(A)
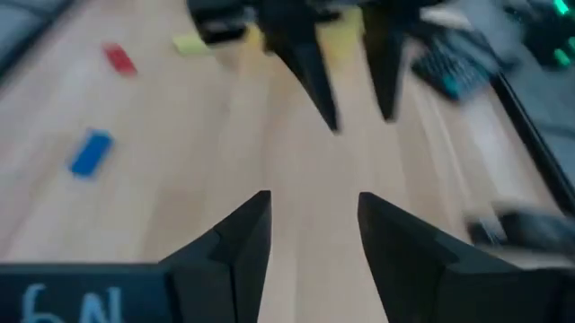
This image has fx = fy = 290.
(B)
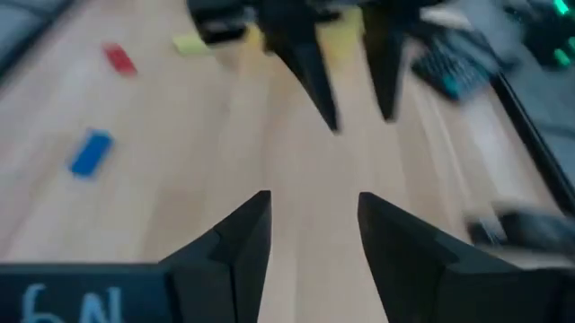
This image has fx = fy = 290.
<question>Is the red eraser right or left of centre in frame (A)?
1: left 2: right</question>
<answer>1: left</answer>
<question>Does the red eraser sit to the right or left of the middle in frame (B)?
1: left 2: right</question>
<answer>1: left</answer>
